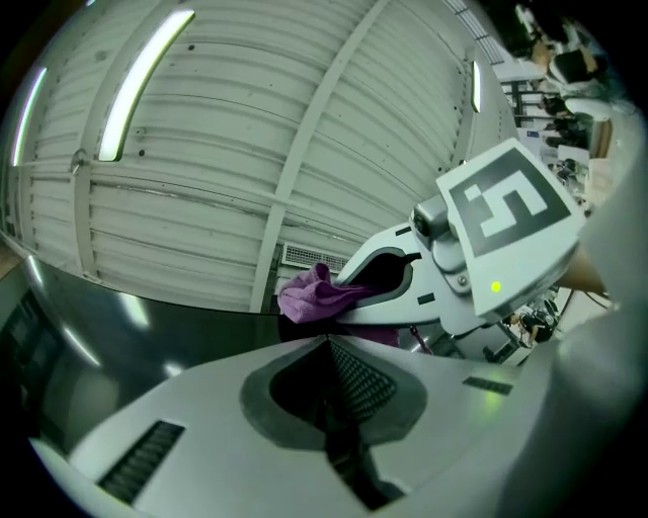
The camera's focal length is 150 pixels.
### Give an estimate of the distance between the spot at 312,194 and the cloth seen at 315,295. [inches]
48.6 inches

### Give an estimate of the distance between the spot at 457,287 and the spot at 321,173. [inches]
51.6 inches

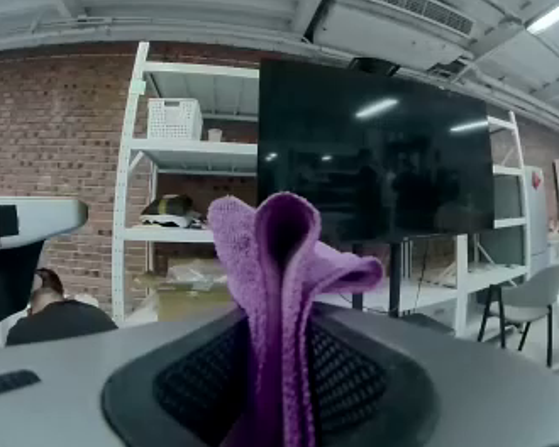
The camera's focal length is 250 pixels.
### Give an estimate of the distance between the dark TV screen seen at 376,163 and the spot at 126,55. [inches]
80.6 inches

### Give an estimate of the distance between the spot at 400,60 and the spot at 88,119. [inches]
105.3 inches

